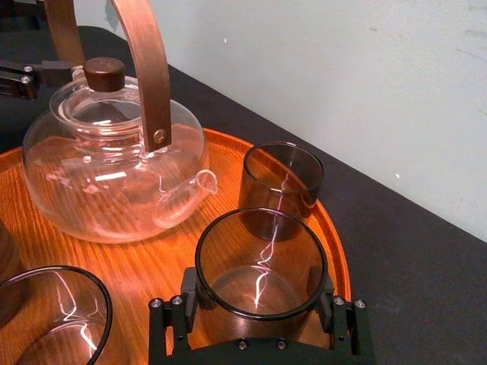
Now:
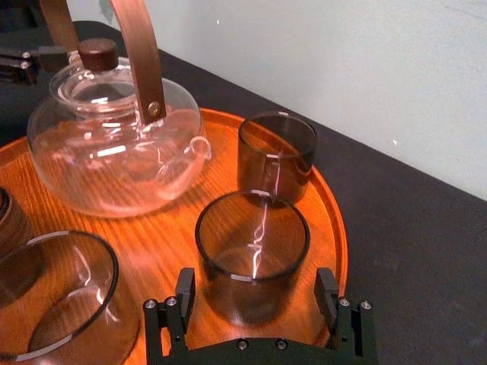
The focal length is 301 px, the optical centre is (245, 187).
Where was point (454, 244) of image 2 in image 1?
[457, 289]
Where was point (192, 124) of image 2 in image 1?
[196, 150]
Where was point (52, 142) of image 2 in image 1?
[47, 162]
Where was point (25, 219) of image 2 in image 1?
[13, 243]
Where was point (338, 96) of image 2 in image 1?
[343, 125]
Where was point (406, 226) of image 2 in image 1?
[408, 266]
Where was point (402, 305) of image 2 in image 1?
[404, 355]
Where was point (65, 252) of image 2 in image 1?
[53, 286]
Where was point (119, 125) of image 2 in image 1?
[121, 150]
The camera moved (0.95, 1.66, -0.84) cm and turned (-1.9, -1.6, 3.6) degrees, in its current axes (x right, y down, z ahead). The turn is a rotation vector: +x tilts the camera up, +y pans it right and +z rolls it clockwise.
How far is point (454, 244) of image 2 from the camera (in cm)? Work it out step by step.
Match in image 1: (457, 289)
Lens distortion: small
Corrected for the turn = (457, 289) rotated by (1.9, 1.6, -3.6) degrees = (473, 266)
Disparity in y = 266 - 244 = 22 px
Pixels from centre = 266 - 187 = 79 px
Depth = (focal length × move down - pixels from centre × move ahead) / disparity = (301 × 1.66 - 79 × (-0.84)) / 22 = (499.66 - (-66.36)) / 22 = 566.02 / 22 = 25.7 cm
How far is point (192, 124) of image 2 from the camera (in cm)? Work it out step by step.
Match in image 1: (196, 150)
Lens distortion: small
Corrected for the turn = (196, 150) rotated by (1.9, 1.6, -3.6) degrees = (202, 143)
Disparity in y = 143 - 124 = 19 px
Pixels from centre = 143 - 187 = -44 px
Depth = (focal length × move down - pixels from centre × move ahead) / disparity = (301 × 1.66 - (-44) × (-0.84)) / 19 = (499.66 - 36.96) / 19 = 462.7 / 19 = 24.4 cm
